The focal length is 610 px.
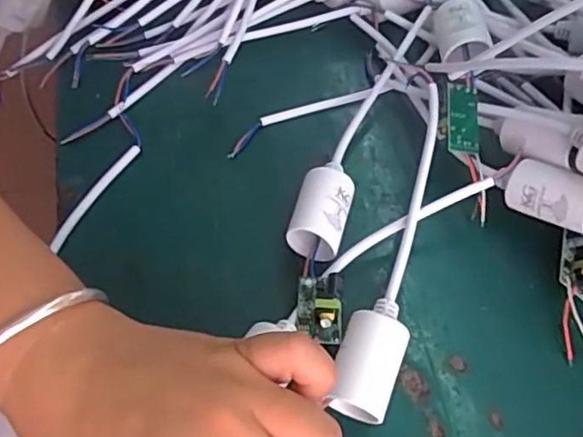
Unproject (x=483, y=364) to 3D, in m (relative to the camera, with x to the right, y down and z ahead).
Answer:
(0.093, 0.071, 0.301)

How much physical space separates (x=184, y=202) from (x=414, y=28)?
184mm

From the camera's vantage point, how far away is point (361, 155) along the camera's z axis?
0.367m

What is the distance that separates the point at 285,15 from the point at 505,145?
6.93 inches

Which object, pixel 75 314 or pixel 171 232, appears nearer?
pixel 75 314

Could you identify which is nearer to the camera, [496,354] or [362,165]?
[496,354]

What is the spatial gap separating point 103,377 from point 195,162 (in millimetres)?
170

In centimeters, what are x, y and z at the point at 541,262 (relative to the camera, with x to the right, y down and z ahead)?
(13.3, 2.3, 32.8)

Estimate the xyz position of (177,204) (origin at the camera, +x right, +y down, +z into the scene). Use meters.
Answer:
(-0.066, -0.008, 0.346)

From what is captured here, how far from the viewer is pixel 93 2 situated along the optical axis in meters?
0.417

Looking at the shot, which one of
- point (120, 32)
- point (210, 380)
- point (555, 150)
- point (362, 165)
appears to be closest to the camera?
point (210, 380)

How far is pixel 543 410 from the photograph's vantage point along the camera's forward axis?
289 millimetres

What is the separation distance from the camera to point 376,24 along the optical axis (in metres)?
0.420

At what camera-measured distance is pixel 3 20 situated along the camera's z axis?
418 mm

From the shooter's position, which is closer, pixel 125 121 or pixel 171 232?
pixel 171 232

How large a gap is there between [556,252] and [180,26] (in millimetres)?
279

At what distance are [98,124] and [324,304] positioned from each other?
0.619ft

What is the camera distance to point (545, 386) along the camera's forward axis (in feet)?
0.971

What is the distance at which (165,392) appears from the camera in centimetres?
21.0

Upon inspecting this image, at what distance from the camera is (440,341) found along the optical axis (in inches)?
12.06

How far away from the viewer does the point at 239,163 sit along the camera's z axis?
362 millimetres

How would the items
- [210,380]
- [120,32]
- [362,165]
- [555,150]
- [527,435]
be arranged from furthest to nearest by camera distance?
[120,32], [362,165], [555,150], [527,435], [210,380]

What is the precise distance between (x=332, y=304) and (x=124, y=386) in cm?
10.7
